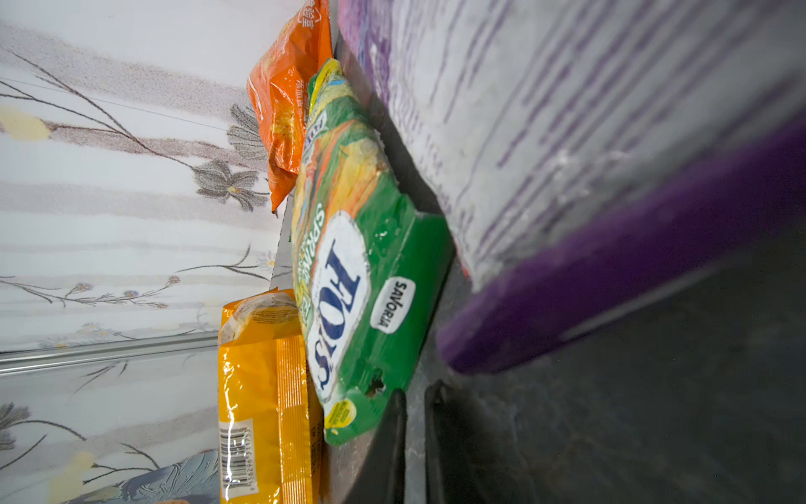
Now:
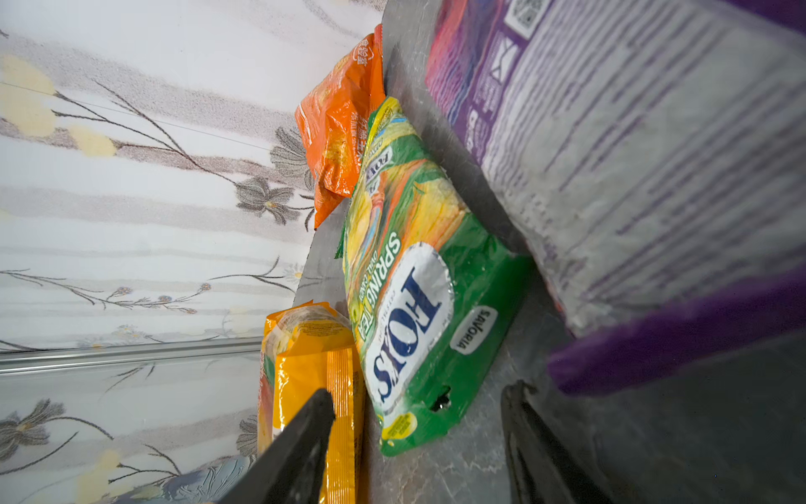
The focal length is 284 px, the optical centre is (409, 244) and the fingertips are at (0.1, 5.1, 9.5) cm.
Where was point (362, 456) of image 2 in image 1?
[322, 444]
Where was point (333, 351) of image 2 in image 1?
[283, 338]
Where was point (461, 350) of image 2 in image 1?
[383, 328]
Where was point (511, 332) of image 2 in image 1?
[441, 306]
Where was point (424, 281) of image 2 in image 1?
[343, 254]
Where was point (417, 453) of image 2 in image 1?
[366, 440]
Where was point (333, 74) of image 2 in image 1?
[279, 40]
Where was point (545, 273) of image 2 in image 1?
[453, 233]
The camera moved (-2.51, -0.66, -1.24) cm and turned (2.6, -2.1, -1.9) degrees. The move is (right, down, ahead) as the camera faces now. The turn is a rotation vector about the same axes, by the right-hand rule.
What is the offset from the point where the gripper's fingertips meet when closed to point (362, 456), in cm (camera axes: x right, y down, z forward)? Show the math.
Match in image 1: (322, 444)
Lens distortion: small
Corrected for the turn = (322, 444) rotated by (-2.6, 2.1, 1.9) degrees = (324, 459)
Disparity in x = 324 - 362 = -38 px
Pixels from centre = 324 - 409 = -85 px
Depth = (focal length * move right - pixels from centre * move ahead) / disparity = (284 * (-2.51) - (-85) * (-1.24)) / (-38) = (-712.84 - 105.4) / (-38) = -818.24 / (-38) = 21.5 cm
Right of the camera ~ -3.6 cm
Down from the camera ~ 15.0 cm
From the fingertips = (right, down, depth) - fingertips = (-3.6, 15.0, 21.5) - (0.1, 5.1, 9.5) = (-3.7, 9.9, 12.0) cm
Would the fingertips close on that exact spot? no
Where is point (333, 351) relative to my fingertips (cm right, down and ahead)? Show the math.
Match in image 1: (283, 338)
Lens distortion: small
Corrected for the turn = (283, 338) rotated by (-2.6, 2.1, 1.9) degrees = (290, 347)
Disparity in x = 290 - 333 = -43 px
Pixels from centre = 290 - 409 = -119 px
Depth = (focal length * move right - pixels from centre * move ahead) / disparity = (284 * (-2.51) - (-119) * (-1.24)) / (-43) = (-712.84 - 147.56) / (-43) = -860.4 / (-43) = 20.0 cm
Right of the camera ~ -5.3 cm
Down from the camera ~ 7.0 cm
From the fingertips = (right, down, depth) - fingertips = (-5.3, 7.0, 20.0) - (0.1, 5.1, 9.5) = (-5.4, 1.9, 10.5) cm
Would the fingertips close on that exact spot? no
